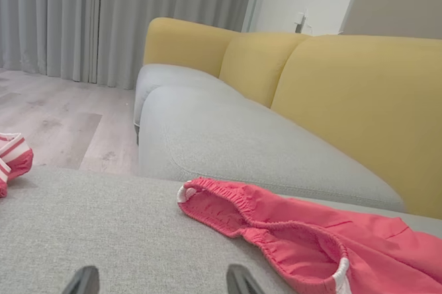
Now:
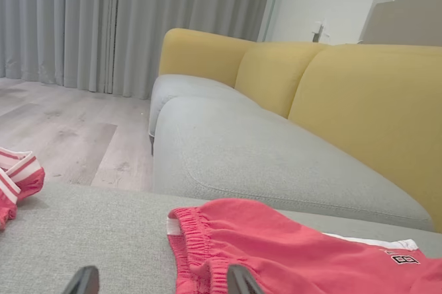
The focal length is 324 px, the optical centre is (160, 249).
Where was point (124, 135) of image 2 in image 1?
[108, 125]
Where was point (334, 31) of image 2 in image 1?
[314, 22]
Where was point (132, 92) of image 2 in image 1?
[117, 82]
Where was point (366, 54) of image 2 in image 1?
[345, 45]
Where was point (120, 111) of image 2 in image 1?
[105, 101]
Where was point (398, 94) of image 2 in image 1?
[374, 83]
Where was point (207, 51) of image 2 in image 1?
[191, 40]
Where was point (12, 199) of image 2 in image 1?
[3, 178]
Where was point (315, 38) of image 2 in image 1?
[298, 29]
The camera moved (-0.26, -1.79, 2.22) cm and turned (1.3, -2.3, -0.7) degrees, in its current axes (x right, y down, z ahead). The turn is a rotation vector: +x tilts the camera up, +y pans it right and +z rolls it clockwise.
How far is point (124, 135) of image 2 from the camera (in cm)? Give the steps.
In image 1: (108, 125)
Lens distortion: small
With the camera's turn undone = (108, 125) rotated by (-1.3, 2.3, 0.7) degrees = (123, 133)
Disparity in y = 133 - 135 = -2 px, too small to triangulate
Depth by eye: about 209.0 cm
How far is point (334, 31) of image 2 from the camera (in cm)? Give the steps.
In image 1: (314, 22)
Lens distortion: too large to triangulate
Depth by eye: about 182.2 cm
